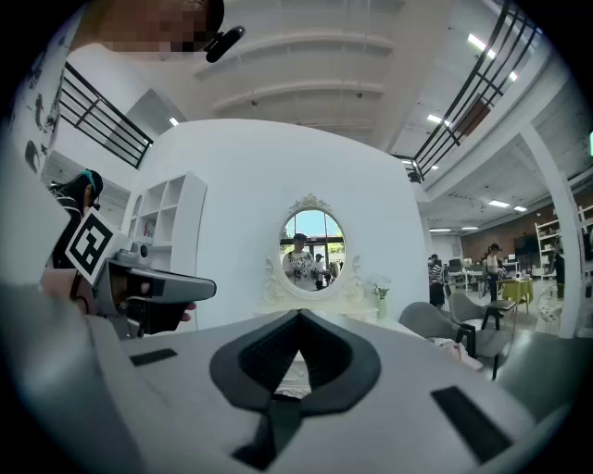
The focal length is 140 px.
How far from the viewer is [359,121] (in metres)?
3.510

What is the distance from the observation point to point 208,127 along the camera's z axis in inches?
52.63

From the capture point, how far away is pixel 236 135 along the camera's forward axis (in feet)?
4.074

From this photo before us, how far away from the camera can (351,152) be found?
3.533 feet

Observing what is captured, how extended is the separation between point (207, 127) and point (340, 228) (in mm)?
2065

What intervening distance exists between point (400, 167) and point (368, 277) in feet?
3.391

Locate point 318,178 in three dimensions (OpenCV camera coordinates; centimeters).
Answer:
(14.9, -47.0, 102.7)

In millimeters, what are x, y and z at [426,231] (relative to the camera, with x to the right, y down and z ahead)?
(2617, -145, 2288)

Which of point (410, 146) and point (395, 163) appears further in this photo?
point (410, 146)

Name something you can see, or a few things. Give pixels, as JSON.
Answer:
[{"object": "oval mirror", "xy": [314, 243]}]

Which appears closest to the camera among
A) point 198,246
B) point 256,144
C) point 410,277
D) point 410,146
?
point 410,277

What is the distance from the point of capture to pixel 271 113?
3005 millimetres

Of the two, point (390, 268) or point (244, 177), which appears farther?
point (244, 177)

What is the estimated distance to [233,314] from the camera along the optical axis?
2.925 ft

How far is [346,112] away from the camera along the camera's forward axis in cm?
321.9

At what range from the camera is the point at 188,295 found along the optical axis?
0.404 feet

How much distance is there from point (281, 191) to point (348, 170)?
0.567 metres

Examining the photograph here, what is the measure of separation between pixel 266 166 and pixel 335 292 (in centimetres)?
111.5
